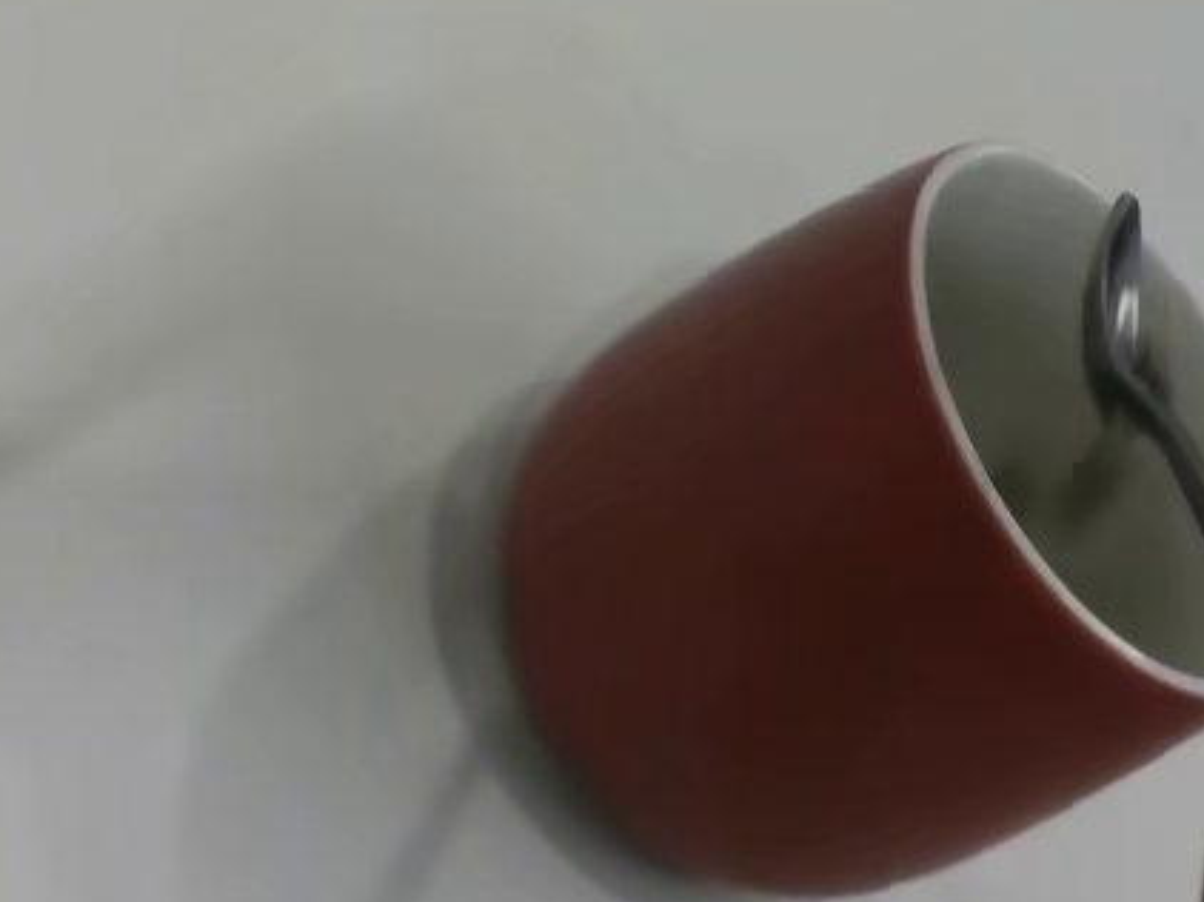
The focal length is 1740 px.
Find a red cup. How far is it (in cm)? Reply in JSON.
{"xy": [831, 635], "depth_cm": 21.5}
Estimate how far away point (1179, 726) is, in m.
0.222
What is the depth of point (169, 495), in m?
0.236
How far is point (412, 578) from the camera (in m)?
0.258
